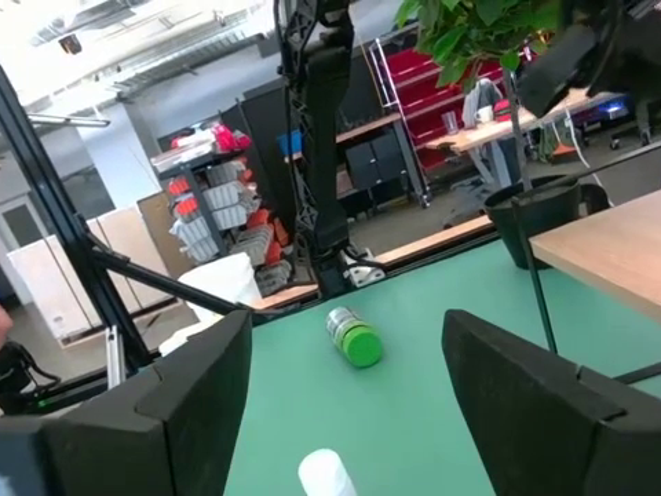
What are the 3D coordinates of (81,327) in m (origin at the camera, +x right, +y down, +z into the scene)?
(-1.952, 0.622, 3.357)

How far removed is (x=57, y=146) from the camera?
4.232 m

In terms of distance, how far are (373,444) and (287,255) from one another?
10.420 feet

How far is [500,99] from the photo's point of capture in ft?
9.965

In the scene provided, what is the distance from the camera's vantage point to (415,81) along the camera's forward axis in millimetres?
3882

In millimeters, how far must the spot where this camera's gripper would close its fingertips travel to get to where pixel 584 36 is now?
253

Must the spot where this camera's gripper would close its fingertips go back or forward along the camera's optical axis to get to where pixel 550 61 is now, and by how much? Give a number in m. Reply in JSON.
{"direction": "forward", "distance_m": 0.160}

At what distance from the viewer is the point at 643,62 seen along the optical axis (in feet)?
0.905

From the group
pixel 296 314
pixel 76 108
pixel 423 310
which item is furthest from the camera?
pixel 76 108

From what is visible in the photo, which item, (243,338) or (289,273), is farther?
(289,273)

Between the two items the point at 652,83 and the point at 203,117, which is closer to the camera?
the point at 652,83

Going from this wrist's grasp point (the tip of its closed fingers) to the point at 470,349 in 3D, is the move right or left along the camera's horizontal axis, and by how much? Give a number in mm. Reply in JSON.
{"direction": "right", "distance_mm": 25}

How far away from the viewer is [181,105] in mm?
4545

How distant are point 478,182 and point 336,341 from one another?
127.64 inches

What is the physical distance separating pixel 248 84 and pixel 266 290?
263.3cm

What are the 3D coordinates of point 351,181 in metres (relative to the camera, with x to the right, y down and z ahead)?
(0.181, -0.587, 3.940)

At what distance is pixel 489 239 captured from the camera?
2.453 feet

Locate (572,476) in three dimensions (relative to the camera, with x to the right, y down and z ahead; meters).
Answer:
(0.034, 0.032, 0.064)

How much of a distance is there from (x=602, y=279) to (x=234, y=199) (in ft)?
8.452

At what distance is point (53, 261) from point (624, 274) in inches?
148.58

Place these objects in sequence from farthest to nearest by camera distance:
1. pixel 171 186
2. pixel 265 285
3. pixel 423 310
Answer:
pixel 265 285 → pixel 171 186 → pixel 423 310

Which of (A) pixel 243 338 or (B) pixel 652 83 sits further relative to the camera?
(B) pixel 652 83

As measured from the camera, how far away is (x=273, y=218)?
3873 mm

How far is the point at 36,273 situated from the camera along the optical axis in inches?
127.36

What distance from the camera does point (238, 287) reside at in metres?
2.336

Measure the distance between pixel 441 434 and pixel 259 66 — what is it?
470.5cm

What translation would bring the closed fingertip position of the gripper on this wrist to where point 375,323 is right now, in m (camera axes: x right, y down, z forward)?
(0.057, 0.084, 0.508)
